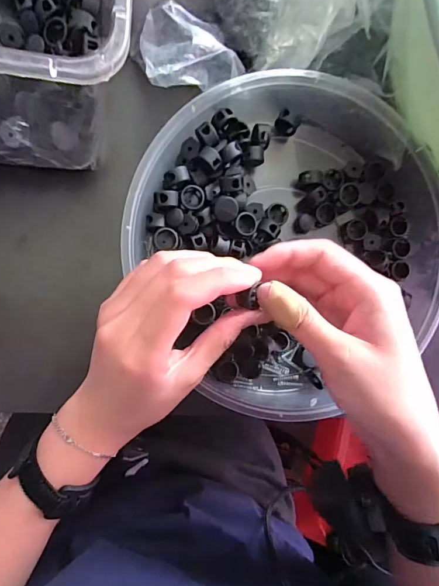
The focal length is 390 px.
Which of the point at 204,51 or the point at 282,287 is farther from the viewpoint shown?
the point at 204,51

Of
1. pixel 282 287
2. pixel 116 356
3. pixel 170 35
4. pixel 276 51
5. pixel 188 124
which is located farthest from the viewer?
pixel 276 51

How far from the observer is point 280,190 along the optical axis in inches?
12.98

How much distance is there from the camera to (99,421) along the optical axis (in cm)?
23.0

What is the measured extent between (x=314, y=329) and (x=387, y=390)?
0.151ft

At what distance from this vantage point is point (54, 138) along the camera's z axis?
23.4 centimetres

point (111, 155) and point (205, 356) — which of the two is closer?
point (205, 356)

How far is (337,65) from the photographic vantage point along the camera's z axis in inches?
12.56

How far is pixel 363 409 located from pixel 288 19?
11.10 inches

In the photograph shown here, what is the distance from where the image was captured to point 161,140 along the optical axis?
0.865 feet

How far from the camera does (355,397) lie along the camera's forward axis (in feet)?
0.67

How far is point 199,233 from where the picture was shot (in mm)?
283

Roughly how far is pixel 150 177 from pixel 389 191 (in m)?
0.19

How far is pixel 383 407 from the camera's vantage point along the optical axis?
0.20 metres

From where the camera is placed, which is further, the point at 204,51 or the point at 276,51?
the point at 276,51

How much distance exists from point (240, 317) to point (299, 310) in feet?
0.11

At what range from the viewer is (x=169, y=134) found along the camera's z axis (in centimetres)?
26.8

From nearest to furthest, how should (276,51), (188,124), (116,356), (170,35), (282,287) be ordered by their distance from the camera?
1. (116,356)
2. (282,287)
3. (170,35)
4. (188,124)
5. (276,51)

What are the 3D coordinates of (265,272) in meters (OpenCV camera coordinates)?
(0.025, -0.010, 0.231)

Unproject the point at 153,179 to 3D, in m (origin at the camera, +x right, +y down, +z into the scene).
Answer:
(-0.046, -0.074, 0.272)

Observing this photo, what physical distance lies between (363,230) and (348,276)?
0.395ft

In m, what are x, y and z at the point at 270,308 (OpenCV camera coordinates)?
(0.027, 0.010, 0.221)
